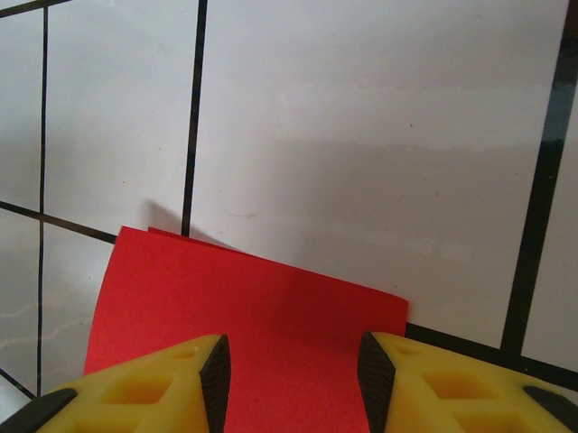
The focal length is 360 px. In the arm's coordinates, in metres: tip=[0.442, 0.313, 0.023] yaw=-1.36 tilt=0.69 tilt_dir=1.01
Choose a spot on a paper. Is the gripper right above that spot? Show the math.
Paper: pixel (253, 307)
Going straight down, the gripper lands at: (311, 341)
Offset right in the image: about -0.020 m
Offset up in the image: about 0.008 m
Image right, in the arm's axes = (cos(yaw), sin(yaw)) = (cos(-1.36), sin(-1.36)) = (0.209, -0.978)
Image up, in the arm's axes = (-sin(yaw), cos(yaw)) = (0.978, 0.209)
Move = offset right * image right + offset up * image up = -0.020 * (0.209, -0.978) + 0.008 * (0.978, 0.209) = (0.004, 0.021) m
Goal = tip + move = (0.442, 0.313) + (0.004, 0.021) = (0.446, 0.334) m
Distance to move = sqrt(0.004^2 + 0.021^2) = 0.021 m
Lined up (within 0.02 m)? 0.021 >= 0.02, so no
